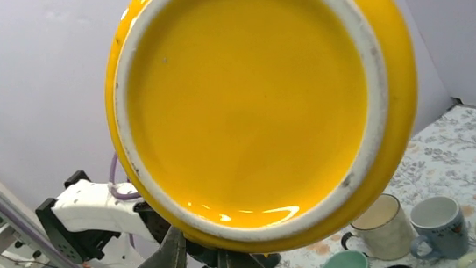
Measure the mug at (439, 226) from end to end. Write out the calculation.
Real size ≈ 9.4 cm
Edges: (438, 197), (440, 256)
Size in the image = sqrt((440 - 438)^2 + (256 - 197)^2) = 59 px
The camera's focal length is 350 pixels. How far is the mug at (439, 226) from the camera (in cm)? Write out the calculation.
Distance = focal length * real size / size in the image = 350 * 9.4 / 59 = 55.8 cm
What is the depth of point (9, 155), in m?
0.806
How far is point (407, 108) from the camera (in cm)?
7.5
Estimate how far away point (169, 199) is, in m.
0.097
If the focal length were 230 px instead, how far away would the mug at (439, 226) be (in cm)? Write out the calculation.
Distance = focal length * real size / size in the image = 230 * 9.4 / 59 = 36.6 cm
